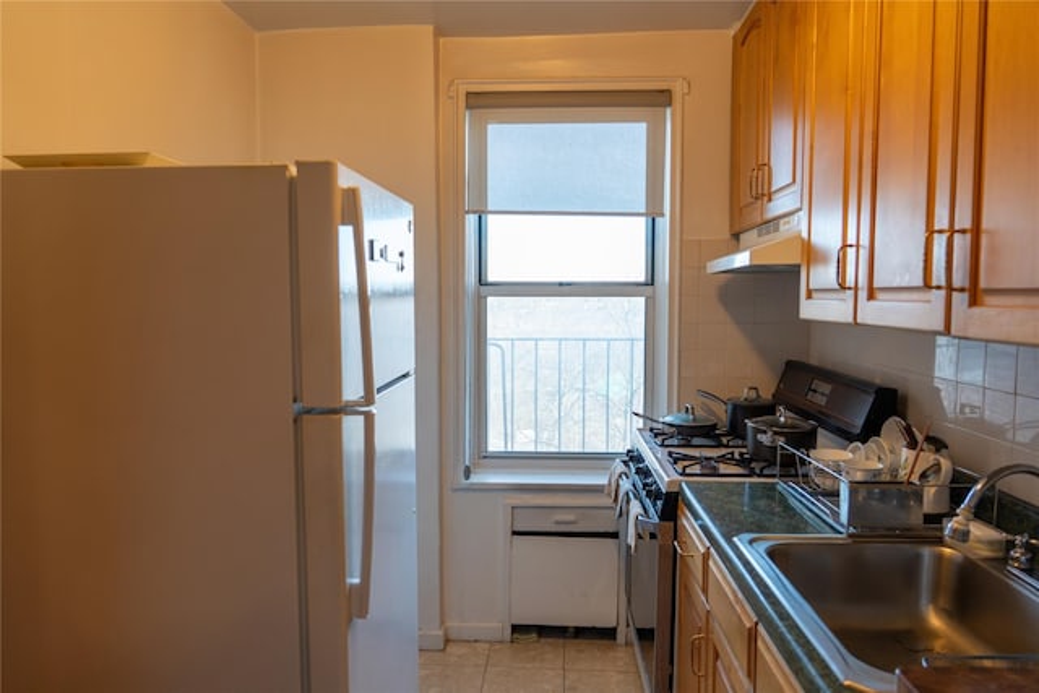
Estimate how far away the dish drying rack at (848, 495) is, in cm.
142.4
